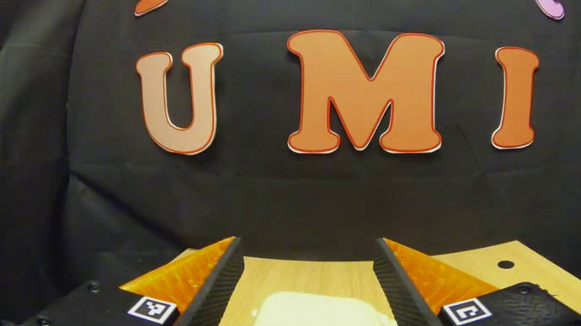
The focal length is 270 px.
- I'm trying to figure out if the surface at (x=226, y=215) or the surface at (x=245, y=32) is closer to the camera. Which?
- the surface at (x=245, y=32)
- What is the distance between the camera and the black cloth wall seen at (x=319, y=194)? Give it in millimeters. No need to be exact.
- 699 millimetres
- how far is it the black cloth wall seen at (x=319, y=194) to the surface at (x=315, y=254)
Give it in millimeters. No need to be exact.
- 234 millimetres
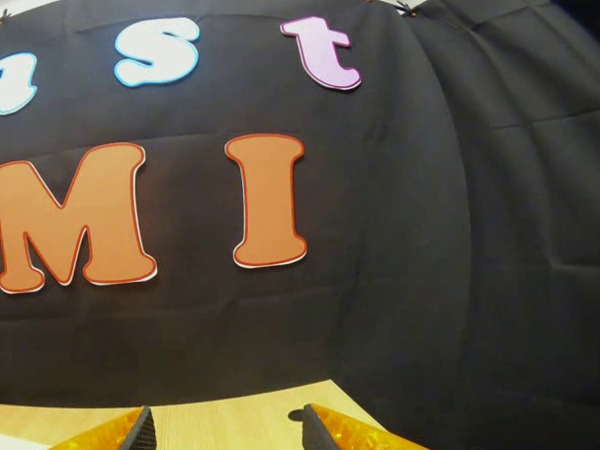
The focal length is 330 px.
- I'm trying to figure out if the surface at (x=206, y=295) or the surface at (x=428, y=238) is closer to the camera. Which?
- the surface at (x=206, y=295)
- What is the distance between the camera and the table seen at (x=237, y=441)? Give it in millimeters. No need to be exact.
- 505 millimetres
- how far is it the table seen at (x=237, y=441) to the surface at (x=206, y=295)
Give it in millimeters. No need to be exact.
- 375 millimetres
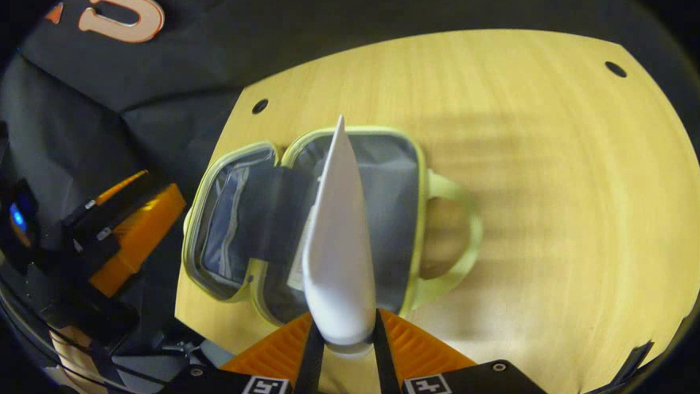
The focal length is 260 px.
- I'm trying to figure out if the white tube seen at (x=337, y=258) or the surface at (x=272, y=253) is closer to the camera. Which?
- the white tube seen at (x=337, y=258)
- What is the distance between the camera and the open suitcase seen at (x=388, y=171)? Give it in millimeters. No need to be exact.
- 363 millimetres
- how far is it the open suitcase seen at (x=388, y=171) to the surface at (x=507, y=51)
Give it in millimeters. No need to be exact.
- 407 millimetres
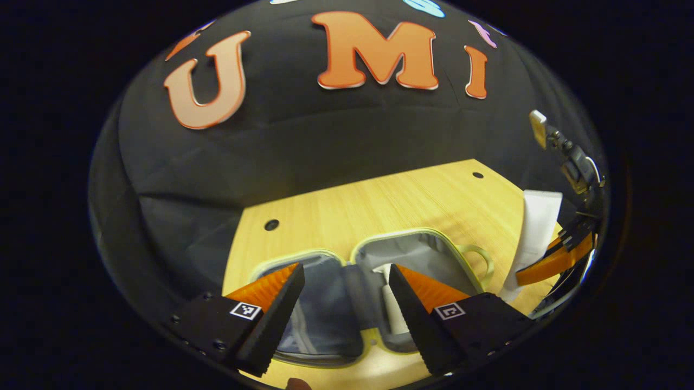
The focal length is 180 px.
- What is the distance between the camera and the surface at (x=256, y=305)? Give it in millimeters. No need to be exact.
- 75 millimetres
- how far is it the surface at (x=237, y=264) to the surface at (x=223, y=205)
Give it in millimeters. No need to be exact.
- 288 millimetres
